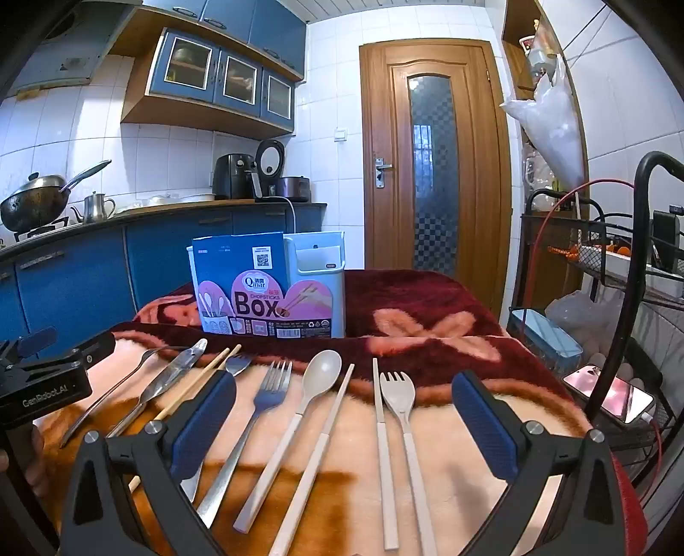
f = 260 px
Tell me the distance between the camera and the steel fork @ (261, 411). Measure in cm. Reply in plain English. About 17.2 cm.
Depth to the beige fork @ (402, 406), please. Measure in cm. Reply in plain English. Depth: 17.0 cm.
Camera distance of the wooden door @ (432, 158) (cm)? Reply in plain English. It's 126.4 cm away.
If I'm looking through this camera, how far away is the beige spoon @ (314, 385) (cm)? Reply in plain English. That's 19.4 cm.
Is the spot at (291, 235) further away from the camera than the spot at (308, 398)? yes
